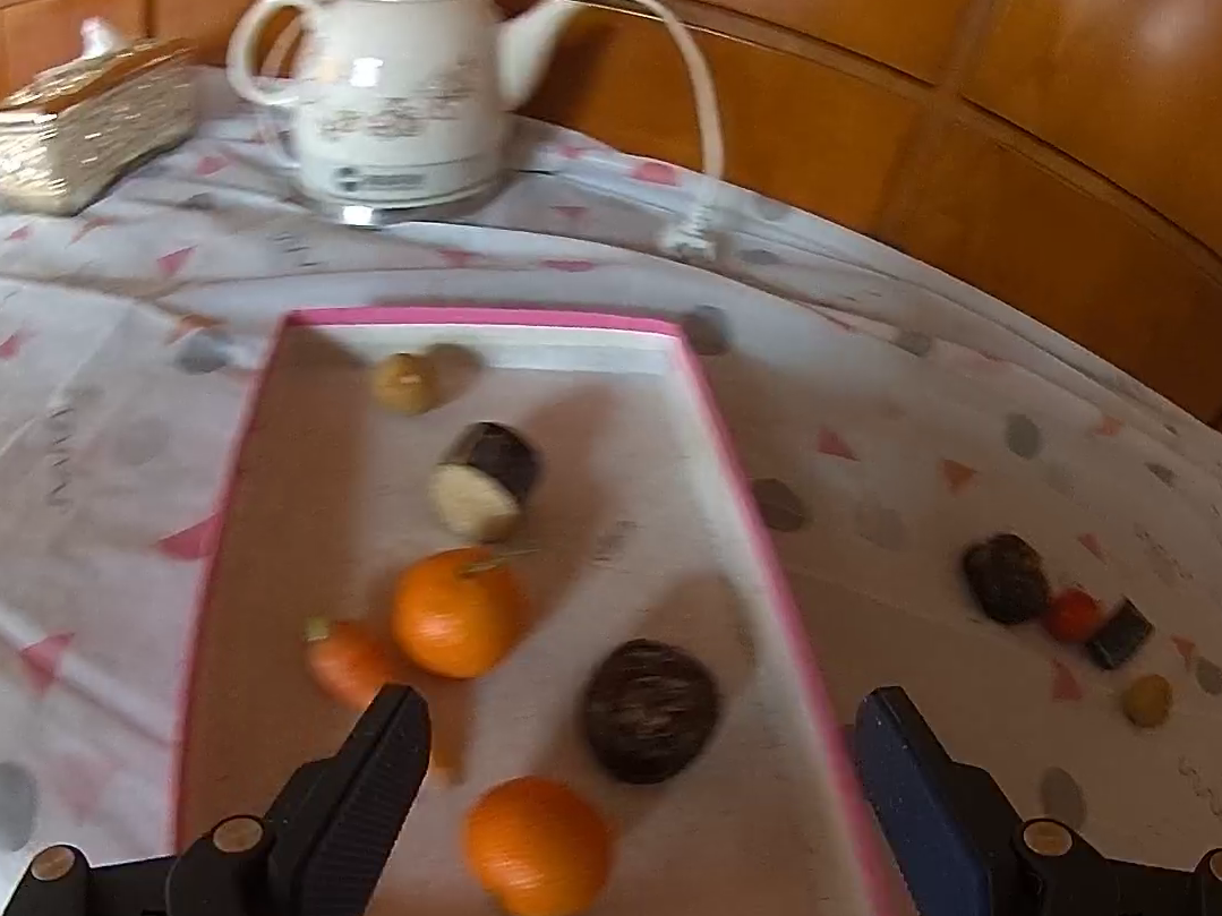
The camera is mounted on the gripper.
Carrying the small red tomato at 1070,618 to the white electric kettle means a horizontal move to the left in the frame.
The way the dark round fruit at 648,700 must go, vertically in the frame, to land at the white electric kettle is up.
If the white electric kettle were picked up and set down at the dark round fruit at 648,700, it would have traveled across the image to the right.
